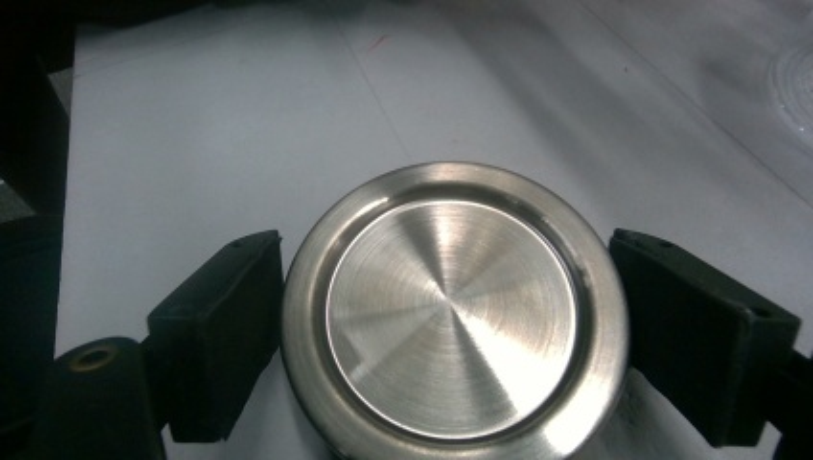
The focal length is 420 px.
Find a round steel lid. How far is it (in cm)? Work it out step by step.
Pixel: (455, 313)
Opposite edges: (284, 310), (624, 310)
Apparent span = 624 - 284 = 340 px
Actual span ≈ 6.1 cm
Distance from the camera = focal length * actual span / apparent span = 420 * 6.1 / 340 = 7.5 cm
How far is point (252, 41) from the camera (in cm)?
16.8
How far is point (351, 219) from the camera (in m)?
0.085
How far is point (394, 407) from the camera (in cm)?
6.8
